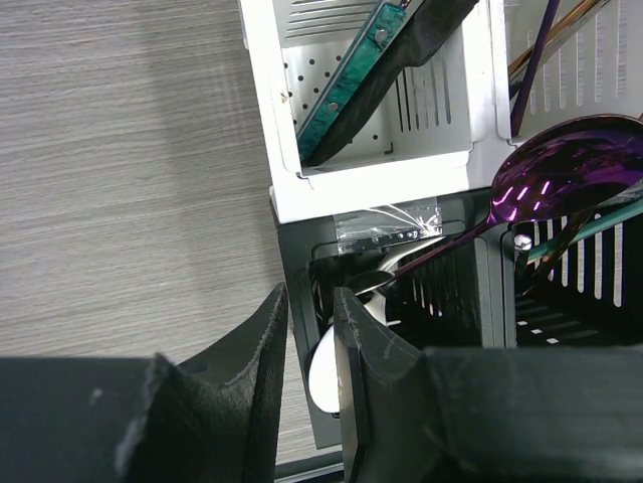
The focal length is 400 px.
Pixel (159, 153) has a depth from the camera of 267 millimetres.
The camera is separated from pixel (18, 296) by 271 millimetres.
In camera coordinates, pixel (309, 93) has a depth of 272 millimetres.
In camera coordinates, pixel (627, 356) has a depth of 35 millimetres.
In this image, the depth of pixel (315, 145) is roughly 236 millimetres.
